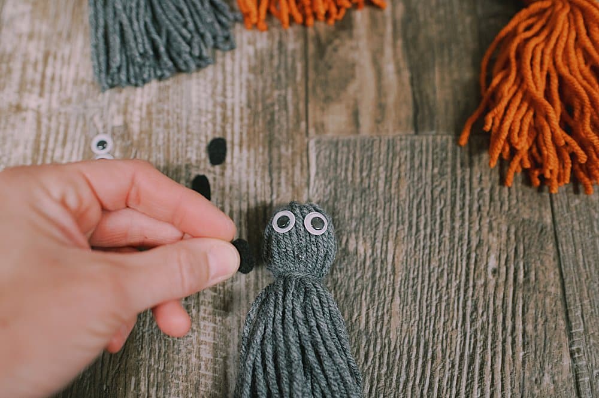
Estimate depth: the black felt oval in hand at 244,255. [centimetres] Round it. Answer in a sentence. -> The black felt oval in hand at 244,255 sits 35 cm from the camera.
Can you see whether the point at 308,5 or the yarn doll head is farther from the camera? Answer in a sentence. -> Given the point at 308,5 and the yarn doll head, the farther one from the lens is the point at 308,5.
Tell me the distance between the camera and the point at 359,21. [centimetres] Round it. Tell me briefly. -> The depth at the point at 359,21 is 41 cm.
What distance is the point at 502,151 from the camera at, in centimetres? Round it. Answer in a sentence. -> The camera sees the point at 502,151 at a depth of 37 cm.
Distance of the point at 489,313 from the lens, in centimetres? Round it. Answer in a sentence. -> In this image, the depth of the point at 489,313 is roughly 36 cm.
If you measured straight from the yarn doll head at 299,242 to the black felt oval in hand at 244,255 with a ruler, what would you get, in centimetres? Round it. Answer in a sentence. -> The distance separating the yarn doll head at 299,242 and the black felt oval in hand at 244,255 is roughly 3 cm.
